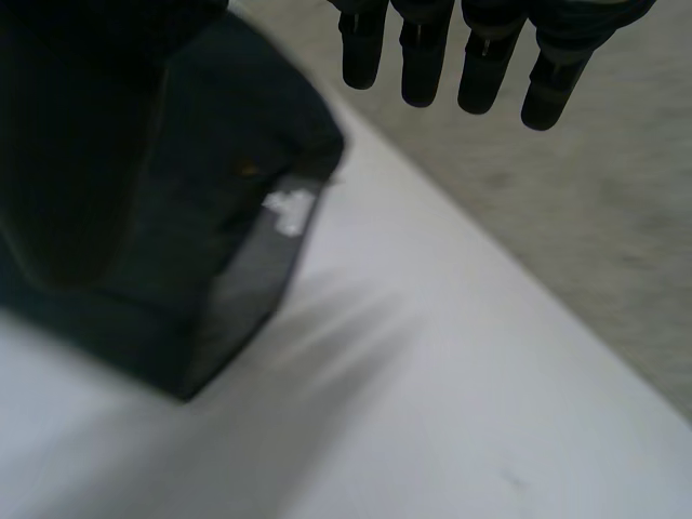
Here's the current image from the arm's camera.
The depth of the point at (596,347) is 54.8 cm.
The actual distance between the point at (398,137) and the point at (572,217) is close to 28.3 cm.
Along the camera's viewing axis, the point at (572,217) is 56.9 cm out.
The camera sees the point at (398,137) at a depth of 68.3 cm.
The point at (650,157) and the point at (596,347) sit about 24.4 cm from each other.
Weighing the point at (648,158) against the point at (535,199) for camera distance, the nearer is the point at (648,158).
